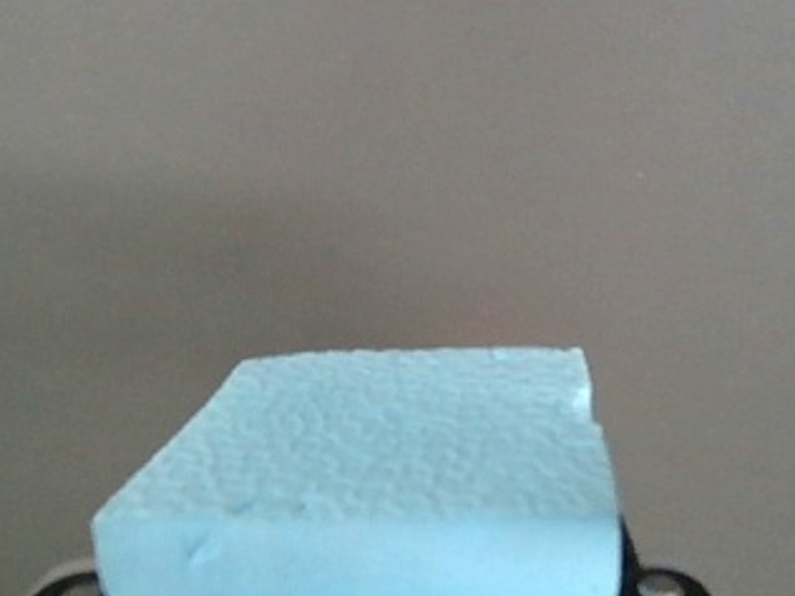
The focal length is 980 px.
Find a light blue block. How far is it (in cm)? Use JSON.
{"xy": [368, 559], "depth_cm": 10.2}
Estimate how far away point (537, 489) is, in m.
0.110
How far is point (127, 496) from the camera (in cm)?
11.2
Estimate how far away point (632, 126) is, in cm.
57.9
